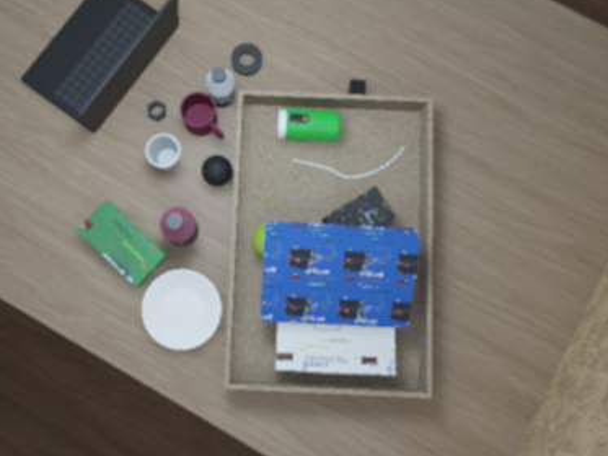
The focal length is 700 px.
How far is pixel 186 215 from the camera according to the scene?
1.333m

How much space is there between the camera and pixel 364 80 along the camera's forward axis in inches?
58.48

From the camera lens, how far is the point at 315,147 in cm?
149.2

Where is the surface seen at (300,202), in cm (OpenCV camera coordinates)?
(-0.8, -5.4, 147.6)

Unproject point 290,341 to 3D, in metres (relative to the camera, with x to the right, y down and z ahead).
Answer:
(-0.026, 0.220, 1.370)

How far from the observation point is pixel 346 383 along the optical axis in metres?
1.439

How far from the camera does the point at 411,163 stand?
1.503 meters

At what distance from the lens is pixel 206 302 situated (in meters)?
1.433

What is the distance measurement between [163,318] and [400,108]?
2.186 feet

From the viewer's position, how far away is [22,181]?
4.726 feet

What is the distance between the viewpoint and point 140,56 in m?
1.375

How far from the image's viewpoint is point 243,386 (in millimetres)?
1353

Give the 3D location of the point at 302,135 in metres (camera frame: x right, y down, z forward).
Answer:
(-0.004, -0.191, 1.441)
